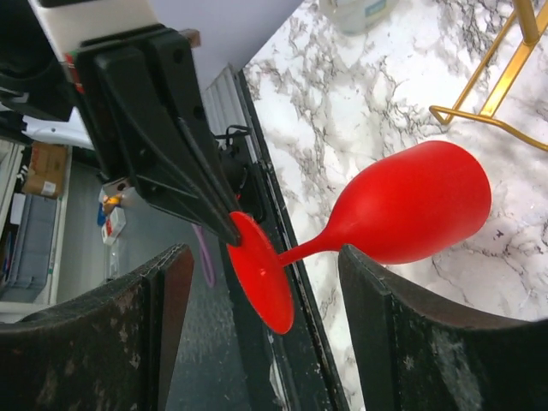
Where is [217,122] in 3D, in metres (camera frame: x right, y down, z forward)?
(-0.122, -0.175, 0.690)

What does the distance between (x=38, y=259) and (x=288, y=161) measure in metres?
1.998

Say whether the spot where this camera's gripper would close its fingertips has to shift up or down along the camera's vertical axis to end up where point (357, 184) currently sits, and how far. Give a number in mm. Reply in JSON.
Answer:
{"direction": "up", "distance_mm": 35}

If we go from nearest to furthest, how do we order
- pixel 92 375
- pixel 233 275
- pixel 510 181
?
pixel 92 375 → pixel 510 181 → pixel 233 275

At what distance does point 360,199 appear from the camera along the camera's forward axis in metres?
0.215

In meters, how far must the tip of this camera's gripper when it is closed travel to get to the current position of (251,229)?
0.041

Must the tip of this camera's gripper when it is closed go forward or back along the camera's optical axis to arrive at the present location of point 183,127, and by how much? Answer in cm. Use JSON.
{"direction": "forward", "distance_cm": 4.4}

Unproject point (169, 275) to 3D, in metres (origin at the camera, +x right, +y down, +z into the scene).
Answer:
(-0.037, 0.023, 0.115)

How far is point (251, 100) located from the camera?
62.8 centimetres

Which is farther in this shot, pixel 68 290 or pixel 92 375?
pixel 68 290

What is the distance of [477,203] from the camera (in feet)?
0.754

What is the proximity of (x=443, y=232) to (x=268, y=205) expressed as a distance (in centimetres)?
32.4

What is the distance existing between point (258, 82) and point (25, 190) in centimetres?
209.1

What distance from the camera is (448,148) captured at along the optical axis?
0.238m

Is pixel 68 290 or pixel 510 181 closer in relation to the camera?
pixel 510 181

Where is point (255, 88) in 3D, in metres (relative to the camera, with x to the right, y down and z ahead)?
(-0.040, -0.224, 0.629)

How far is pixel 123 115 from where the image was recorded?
18.6 cm

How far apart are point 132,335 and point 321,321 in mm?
344

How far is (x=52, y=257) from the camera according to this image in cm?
196.5

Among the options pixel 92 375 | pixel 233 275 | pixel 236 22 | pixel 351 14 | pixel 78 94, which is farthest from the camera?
pixel 236 22

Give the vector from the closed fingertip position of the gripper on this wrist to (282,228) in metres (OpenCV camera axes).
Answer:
(0.015, 0.010, 0.338)

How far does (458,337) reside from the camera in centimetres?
4.9

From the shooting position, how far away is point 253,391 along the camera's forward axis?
17.39 inches

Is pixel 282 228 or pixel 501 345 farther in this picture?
pixel 282 228

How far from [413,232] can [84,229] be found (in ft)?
9.138

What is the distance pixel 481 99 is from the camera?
0.338m

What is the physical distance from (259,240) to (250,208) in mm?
354
